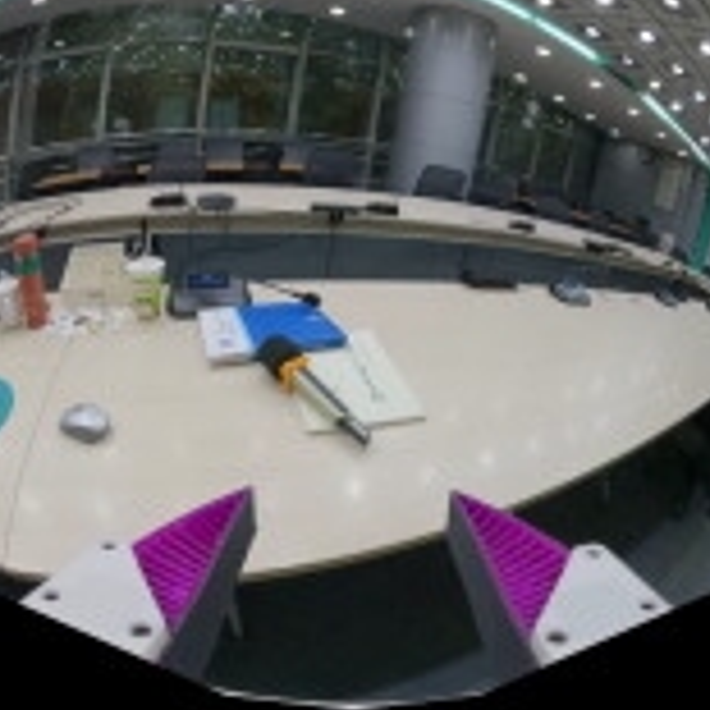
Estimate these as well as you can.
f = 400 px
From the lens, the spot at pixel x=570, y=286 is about 145.3 centimetres away.
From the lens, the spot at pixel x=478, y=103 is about 366.3 centimetres away.
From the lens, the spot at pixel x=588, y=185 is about 821.6 centimetres away.
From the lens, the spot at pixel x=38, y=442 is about 47.7 centimetres away.
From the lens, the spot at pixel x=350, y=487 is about 54.6 centimetres away.
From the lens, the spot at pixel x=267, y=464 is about 55.7 centimetres away.
